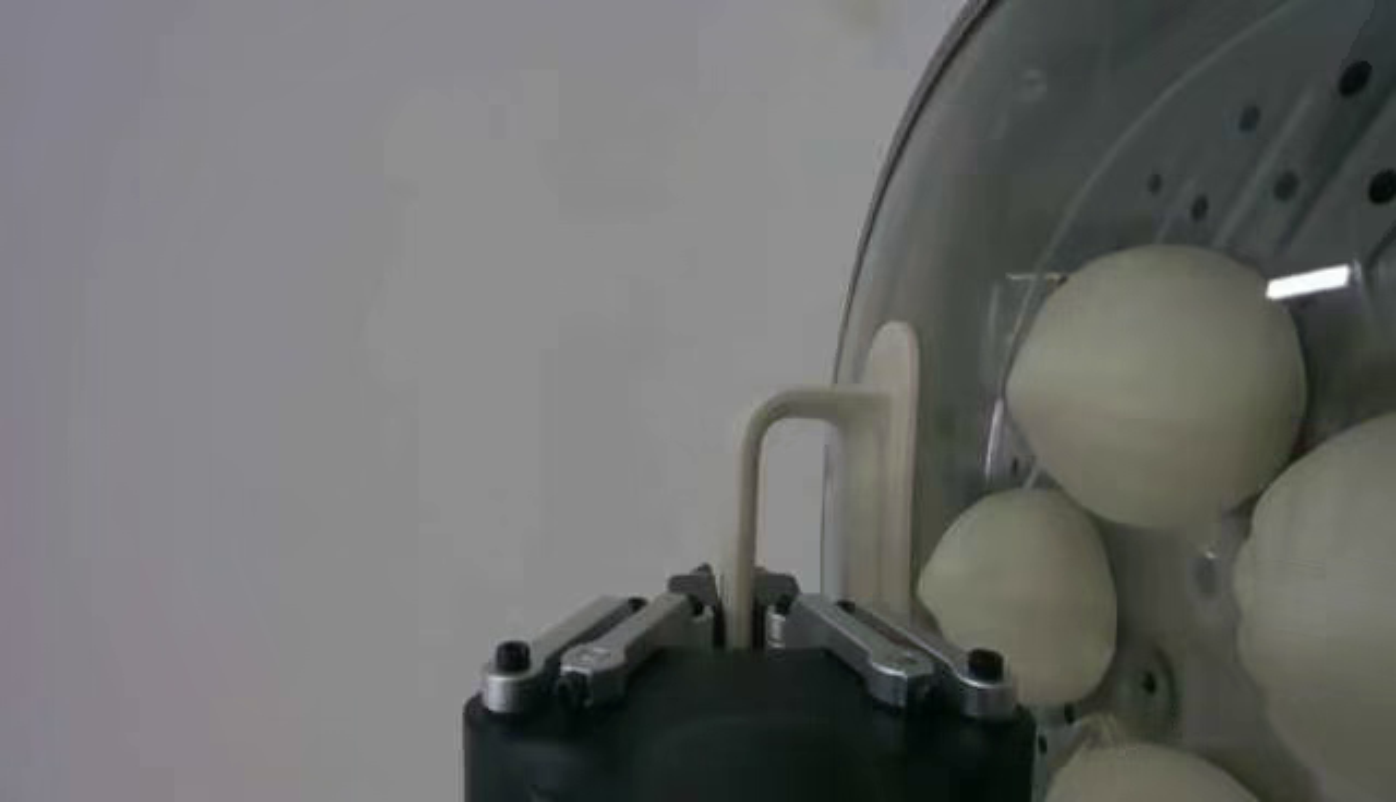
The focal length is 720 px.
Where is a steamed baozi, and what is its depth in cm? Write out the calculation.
Pixel: (1157, 380)
Edge pixels: (1067, 491), (1260, 275)
Span in pixels = √((1260 − 1067)² + (491 − 275)²) = 290 px
Actual span ≈ 7.0 cm
Distance from the camera = focal length × actual span ÷ span in pixels = 720 × 7.0 ÷ 290 = 17.4 cm
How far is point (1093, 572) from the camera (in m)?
0.218
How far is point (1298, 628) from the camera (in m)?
0.117
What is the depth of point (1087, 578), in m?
0.216
